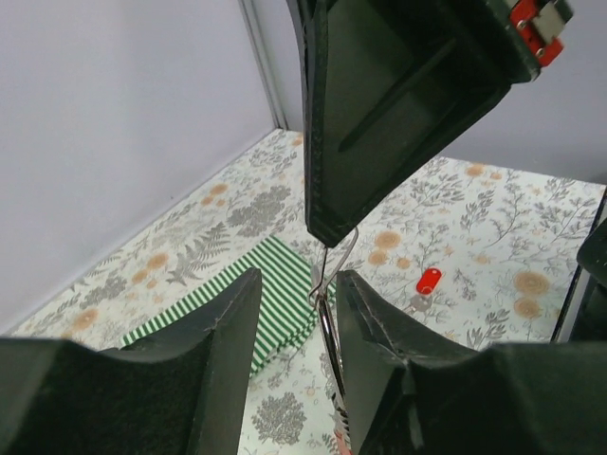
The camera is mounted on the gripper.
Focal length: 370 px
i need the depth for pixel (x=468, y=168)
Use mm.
Approximately 669 mm
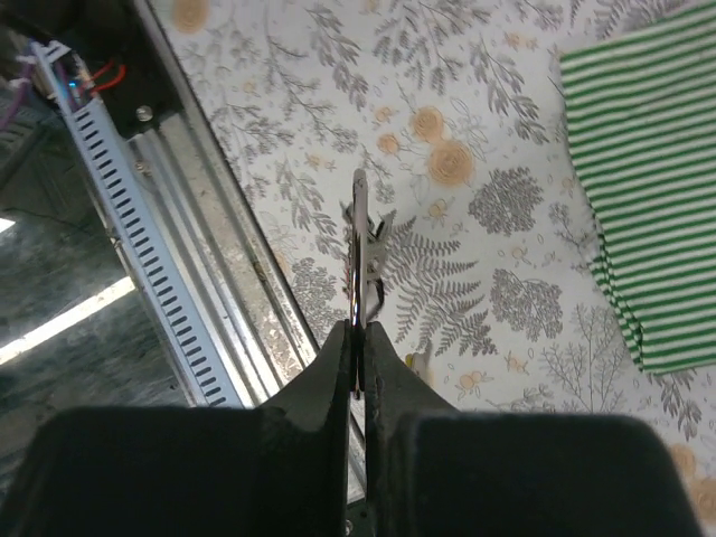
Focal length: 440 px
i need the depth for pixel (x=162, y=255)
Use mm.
Approximately 430 mm
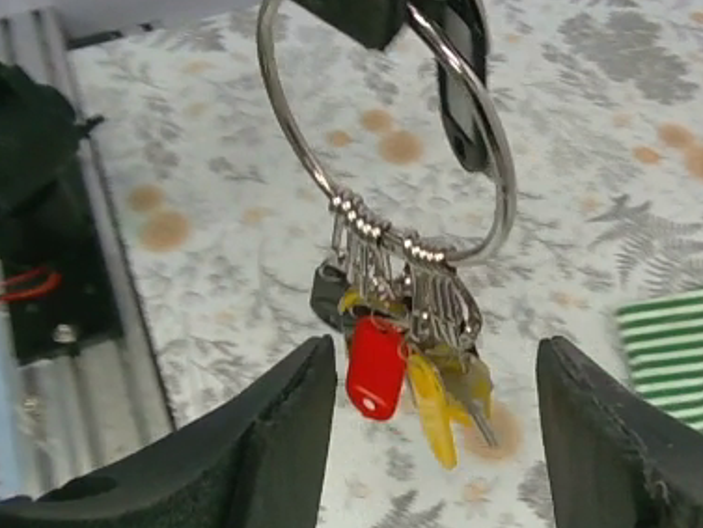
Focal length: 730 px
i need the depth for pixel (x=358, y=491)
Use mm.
Approximately 449 mm
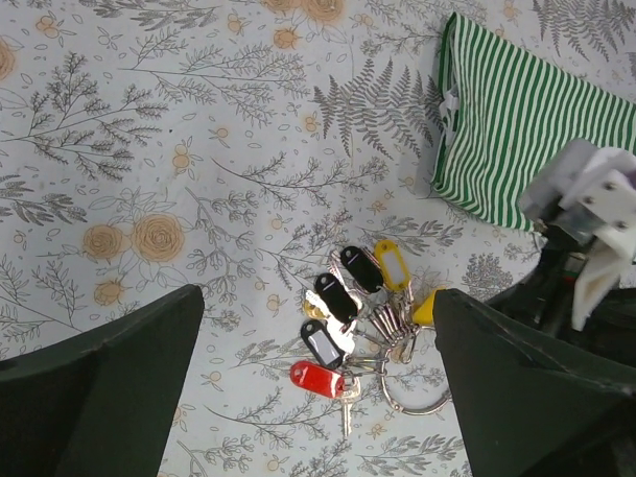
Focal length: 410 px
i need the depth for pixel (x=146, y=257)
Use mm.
Approximately 323 mm
